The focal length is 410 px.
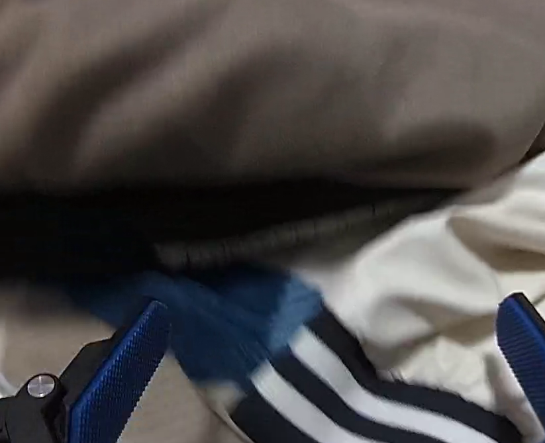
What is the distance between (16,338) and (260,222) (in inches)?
6.01

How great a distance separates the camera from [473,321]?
0.476ft

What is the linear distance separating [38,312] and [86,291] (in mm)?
38

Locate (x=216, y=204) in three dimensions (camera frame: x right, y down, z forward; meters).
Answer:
(-0.025, -0.007, 0.182)

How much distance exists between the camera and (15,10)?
14.4 centimetres

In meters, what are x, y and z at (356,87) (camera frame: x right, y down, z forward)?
(0.032, -0.052, 0.150)

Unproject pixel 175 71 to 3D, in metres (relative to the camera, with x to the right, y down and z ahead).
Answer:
(-0.038, -0.055, 0.142)

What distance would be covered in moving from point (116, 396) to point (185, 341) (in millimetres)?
87

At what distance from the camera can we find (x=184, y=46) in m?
0.14

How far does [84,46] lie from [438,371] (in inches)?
7.52

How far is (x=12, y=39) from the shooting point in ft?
0.45

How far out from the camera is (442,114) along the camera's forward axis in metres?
0.15

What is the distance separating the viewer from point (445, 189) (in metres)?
0.17

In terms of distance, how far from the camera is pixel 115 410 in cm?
8.0

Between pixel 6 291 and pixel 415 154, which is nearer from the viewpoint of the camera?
pixel 415 154

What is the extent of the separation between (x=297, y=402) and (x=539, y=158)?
16.1cm

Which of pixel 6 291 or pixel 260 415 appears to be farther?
pixel 6 291

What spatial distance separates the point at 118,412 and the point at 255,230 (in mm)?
112

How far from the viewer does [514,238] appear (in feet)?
0.51

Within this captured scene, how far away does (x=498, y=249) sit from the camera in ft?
0.53
